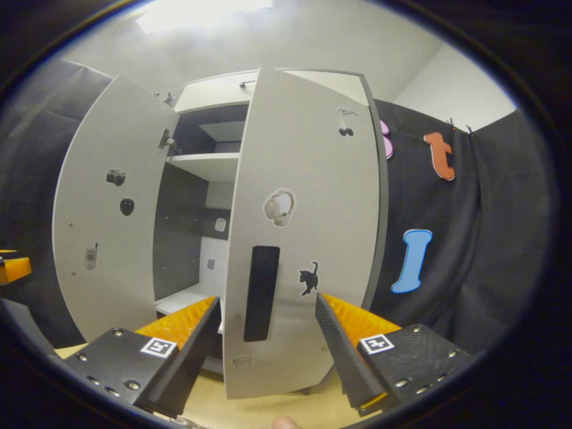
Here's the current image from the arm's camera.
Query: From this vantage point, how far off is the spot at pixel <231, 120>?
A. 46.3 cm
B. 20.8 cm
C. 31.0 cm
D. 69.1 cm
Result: A. 46.3 cm
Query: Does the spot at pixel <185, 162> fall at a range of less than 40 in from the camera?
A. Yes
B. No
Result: A. Yes
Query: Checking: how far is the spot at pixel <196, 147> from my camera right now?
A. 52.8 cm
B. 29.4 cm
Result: A. 52.8 cm
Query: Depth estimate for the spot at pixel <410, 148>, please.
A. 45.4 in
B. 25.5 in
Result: B. 25.5 in
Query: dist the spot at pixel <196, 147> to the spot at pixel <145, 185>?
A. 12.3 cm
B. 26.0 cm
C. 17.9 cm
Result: B. 26.0 cm
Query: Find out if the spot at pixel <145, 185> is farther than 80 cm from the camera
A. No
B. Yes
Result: A. No
